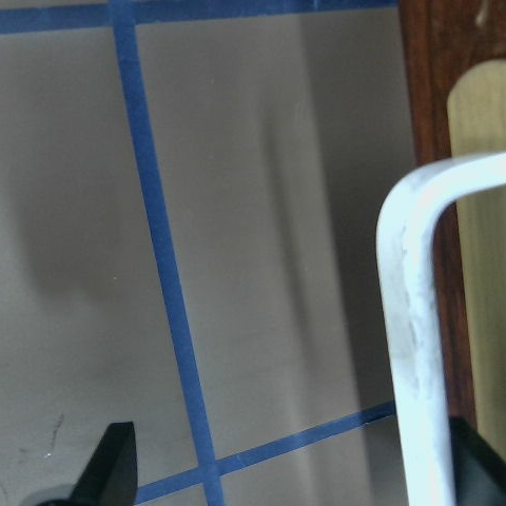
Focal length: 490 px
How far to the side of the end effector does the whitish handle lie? right by 1.3 in
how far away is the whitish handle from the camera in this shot 5.0 in
